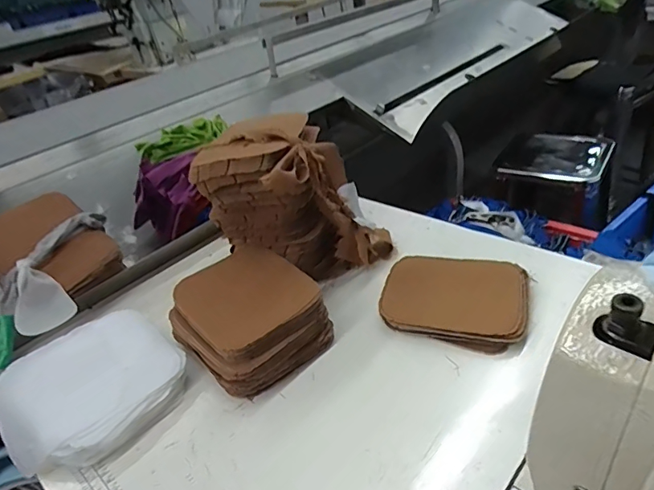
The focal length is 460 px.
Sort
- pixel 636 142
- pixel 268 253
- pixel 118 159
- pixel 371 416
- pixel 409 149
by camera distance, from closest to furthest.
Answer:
pixel 371 416
pixel 268 253
pixel 118 159
pixel 409 149
pixel 636 142

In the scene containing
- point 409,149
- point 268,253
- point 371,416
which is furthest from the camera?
point 409,149

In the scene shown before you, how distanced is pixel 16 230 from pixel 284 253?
0.416m

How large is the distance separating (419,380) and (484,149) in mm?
1529

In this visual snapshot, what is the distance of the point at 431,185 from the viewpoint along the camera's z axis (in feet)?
5.313

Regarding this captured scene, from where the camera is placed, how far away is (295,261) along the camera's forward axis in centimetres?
55.0

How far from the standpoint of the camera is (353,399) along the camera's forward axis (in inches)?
16.80

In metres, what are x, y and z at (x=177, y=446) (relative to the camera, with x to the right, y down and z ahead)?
(-0.131, 0.177, 0.404)

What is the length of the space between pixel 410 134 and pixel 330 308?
714mm

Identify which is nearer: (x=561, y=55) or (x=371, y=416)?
(x=371, y=416)

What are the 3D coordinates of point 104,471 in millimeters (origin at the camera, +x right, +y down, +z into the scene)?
(-193, 196, 397)

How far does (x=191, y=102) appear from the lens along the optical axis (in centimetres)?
108.8

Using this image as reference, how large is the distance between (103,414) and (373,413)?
0.795ft

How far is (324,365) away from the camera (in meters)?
0.463

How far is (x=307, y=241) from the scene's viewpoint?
0.548m

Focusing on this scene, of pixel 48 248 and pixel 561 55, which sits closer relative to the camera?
pixel 48 248

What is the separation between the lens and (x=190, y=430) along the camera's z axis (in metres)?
0.414

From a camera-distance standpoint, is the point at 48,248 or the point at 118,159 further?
the point at 118,159

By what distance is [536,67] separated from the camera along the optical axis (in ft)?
5.562

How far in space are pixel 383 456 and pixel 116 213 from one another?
2.248ft

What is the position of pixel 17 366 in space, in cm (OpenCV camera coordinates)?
(-33.2, 13.0, 49.3)

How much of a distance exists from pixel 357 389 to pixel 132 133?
2.506ft

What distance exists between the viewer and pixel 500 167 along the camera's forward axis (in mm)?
1378
